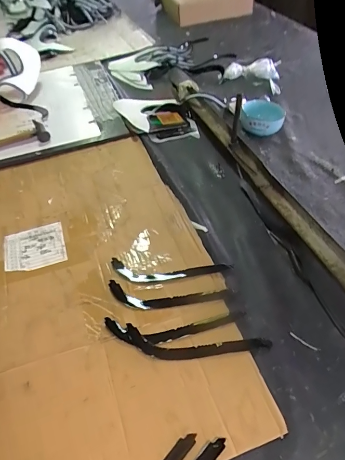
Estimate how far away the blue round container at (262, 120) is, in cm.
87.2
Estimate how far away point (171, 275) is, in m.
0.609
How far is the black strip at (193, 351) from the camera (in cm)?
52.8
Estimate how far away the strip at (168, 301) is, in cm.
58.0
